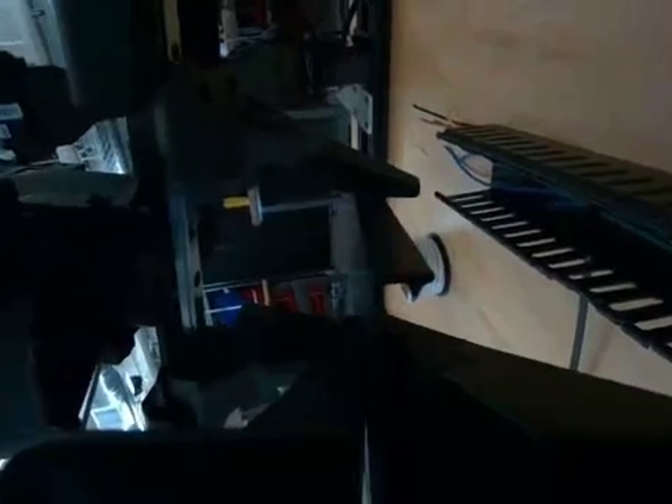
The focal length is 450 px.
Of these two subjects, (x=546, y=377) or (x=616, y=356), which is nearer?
(x=546, y=377)

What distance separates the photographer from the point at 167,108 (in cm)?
13.3

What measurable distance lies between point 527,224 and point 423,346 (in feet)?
0.747

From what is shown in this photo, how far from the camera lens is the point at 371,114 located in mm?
552

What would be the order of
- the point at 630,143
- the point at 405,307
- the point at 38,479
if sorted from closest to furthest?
the point at 38,479 → the point at 630,143 → the point at 405,307

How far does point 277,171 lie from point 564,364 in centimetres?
24.0

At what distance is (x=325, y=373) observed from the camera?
7.3cm

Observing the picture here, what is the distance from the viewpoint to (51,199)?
0.144 meters

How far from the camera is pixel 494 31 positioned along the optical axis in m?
0.310

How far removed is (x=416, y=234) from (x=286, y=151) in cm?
39.1

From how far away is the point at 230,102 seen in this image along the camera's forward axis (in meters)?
0.158

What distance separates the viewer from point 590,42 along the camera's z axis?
0.753ft

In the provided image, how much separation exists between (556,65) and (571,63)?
13 mm

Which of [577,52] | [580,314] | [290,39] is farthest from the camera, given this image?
[290,39]

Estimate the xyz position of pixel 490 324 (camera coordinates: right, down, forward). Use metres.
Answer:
(0.130, 0.061, 0.381)

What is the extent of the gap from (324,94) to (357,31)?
0.266ft

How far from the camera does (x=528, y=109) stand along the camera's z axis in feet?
0.942

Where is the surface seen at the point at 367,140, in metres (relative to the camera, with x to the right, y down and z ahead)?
(0.041, -0.147, 0.600)

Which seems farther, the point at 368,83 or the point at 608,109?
the point at 368,83

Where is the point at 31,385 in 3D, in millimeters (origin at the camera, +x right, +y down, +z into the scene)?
(-82, 36, 120)

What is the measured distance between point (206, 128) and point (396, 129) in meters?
0.421

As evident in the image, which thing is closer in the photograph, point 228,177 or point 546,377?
point 546,377

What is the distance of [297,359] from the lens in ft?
0.562
